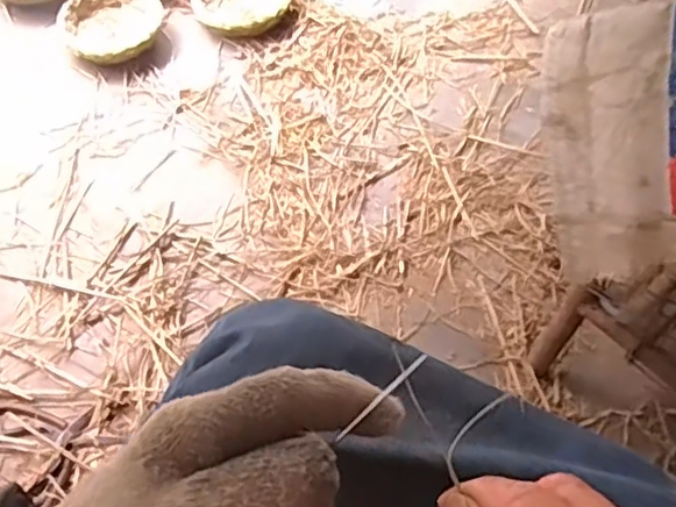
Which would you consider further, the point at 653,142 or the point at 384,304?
the point at 384,304

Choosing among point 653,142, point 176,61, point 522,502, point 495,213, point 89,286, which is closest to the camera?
point 522,502

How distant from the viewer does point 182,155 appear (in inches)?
43.04

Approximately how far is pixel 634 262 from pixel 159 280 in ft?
1.946

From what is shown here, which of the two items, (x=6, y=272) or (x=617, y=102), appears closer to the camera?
(x=617, y=102)

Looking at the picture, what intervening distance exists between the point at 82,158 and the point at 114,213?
137 mm

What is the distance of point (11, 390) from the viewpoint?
857mm

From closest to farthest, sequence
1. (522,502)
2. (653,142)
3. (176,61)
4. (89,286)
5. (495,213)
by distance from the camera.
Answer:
(522,502)
(653,142)
(89,286)
(495,213)
(176,61)

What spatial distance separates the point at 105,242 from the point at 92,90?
33.8 cm

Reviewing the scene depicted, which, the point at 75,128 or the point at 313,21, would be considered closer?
the point at 75,128

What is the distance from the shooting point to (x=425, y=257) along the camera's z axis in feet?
3.312

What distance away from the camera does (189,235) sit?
100.9 centimetres

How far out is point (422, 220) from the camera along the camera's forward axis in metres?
1.044

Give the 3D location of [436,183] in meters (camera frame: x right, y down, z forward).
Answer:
(0.143, -0.107, 1.082)

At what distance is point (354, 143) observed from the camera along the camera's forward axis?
1.123 m

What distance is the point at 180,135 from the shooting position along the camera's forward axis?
1.114m

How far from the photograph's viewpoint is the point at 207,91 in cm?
117.9

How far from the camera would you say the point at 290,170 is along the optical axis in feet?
3.547

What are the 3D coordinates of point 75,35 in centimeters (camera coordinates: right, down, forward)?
(-47.9, -39.8, 119.5)

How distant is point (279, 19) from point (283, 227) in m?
0.442

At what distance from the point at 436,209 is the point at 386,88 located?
26.9 cm

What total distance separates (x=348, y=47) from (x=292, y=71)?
0.378ft

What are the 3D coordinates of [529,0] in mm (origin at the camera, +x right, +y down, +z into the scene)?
(348, -472, 1353)
